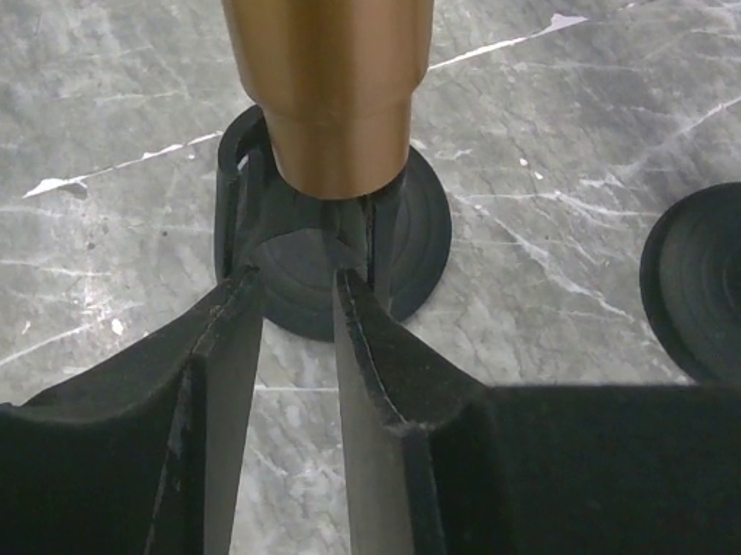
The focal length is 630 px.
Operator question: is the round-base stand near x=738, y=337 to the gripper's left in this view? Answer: no
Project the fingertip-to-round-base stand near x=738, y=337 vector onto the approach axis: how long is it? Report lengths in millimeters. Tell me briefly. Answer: Something like 59mm.
